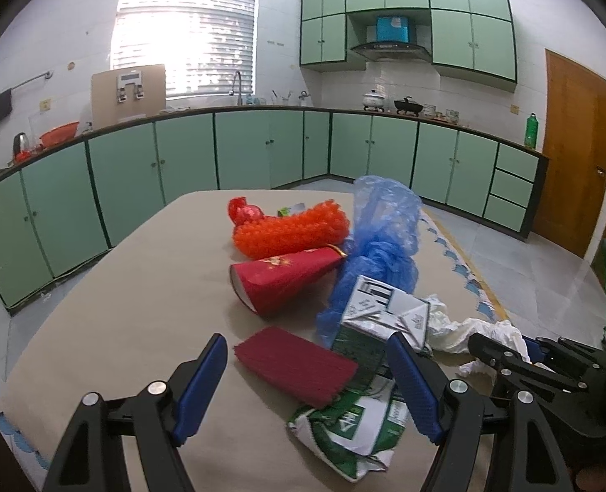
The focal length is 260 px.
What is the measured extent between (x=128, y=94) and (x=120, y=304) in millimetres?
1644

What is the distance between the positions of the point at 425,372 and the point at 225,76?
8.323 ft

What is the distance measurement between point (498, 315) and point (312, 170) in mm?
2395

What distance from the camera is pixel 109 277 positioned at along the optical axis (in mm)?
263

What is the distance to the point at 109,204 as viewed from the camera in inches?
44.99

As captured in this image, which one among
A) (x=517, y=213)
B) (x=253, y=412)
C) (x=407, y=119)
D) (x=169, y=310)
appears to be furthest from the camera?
(x=407, y=119)

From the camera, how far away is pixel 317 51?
2.201m

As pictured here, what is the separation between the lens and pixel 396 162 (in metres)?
2.118

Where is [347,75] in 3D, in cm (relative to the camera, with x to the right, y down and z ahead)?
(51.1, -204.8, 250.6)

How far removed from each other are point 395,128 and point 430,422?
2368mm

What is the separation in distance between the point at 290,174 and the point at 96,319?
7.083ft

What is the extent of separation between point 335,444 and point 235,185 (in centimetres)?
188.2

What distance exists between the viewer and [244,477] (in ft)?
0.321

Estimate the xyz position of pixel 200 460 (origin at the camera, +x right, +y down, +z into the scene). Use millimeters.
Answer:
(-64, 128, 103)

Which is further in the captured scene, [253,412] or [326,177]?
[326,177]

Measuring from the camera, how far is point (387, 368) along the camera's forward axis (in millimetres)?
153

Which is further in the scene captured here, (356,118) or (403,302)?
(356,118)

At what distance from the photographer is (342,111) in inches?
89.72

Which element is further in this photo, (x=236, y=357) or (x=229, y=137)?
(x=229, y=137)

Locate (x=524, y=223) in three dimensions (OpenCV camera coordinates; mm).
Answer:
(1797, -232, 1480)

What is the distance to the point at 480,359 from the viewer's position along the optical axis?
14.0 centimetres

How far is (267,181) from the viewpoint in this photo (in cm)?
205.5

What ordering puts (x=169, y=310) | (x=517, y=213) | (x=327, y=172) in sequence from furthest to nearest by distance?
(x=327, y=172)
(x=517, y=213)
(x=169, y=310)
